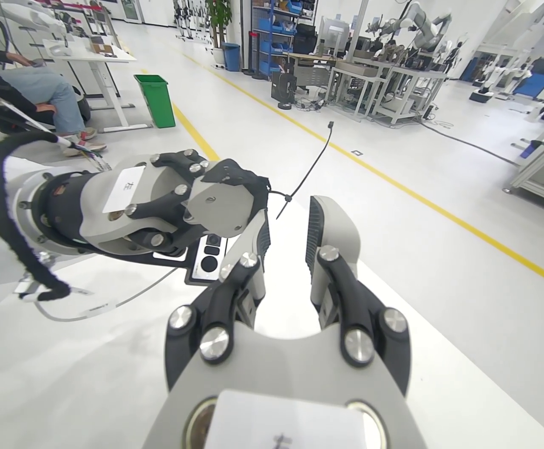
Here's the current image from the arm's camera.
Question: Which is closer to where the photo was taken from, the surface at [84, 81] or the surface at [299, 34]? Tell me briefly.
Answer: The closer one is the surface at [84, 81].

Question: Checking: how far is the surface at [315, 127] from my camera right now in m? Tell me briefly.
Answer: Depth: 2.91 metres.

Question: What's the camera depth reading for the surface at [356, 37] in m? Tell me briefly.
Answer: Somewhere near 3.40 metres.

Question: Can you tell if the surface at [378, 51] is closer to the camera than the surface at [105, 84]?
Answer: No.

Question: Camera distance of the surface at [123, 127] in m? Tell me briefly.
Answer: Somewhere near 2.03 metres.

